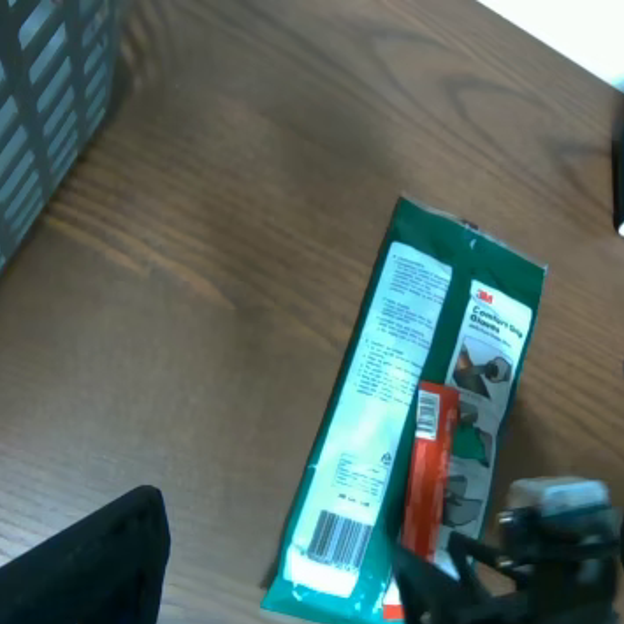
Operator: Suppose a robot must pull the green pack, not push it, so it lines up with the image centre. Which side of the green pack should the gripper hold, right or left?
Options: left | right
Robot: left
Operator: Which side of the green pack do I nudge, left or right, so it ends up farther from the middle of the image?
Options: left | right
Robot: left
